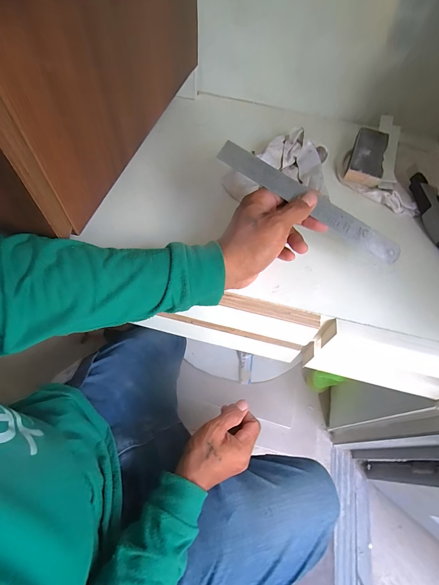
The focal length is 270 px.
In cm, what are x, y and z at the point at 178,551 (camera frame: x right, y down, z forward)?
(-4.6, 29.3, 30.9)

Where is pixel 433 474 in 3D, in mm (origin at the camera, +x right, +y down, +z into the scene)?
(396, 336, 504)

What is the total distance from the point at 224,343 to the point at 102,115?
322 mm

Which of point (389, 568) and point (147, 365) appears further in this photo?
point (389, 568)

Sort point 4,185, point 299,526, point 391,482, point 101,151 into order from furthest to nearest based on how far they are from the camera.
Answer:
point 391,482, point 299,526, point 101,151, point 4,185

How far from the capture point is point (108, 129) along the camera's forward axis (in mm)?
305

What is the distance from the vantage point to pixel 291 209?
28.7 centimetres

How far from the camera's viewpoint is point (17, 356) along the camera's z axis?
674 mm

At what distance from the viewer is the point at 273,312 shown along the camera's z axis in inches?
12.62

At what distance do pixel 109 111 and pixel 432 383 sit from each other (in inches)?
19.86

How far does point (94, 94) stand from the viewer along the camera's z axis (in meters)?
0.24

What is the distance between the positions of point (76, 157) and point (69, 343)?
532 mm

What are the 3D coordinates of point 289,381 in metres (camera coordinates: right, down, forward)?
(0.197, 0.250, 0.765)

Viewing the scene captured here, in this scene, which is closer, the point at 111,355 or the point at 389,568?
the point at 111,355

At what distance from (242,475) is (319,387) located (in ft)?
1.26

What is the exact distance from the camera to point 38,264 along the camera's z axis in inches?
9.70

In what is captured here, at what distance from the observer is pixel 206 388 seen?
74.1cm

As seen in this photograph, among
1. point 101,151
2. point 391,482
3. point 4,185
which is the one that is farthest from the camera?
point 391,482

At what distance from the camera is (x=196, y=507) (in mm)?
344

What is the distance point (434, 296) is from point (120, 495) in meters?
0.49

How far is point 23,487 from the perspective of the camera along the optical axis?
0.25 m

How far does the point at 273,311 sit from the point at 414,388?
0.25m

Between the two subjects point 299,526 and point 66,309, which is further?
point 299,526
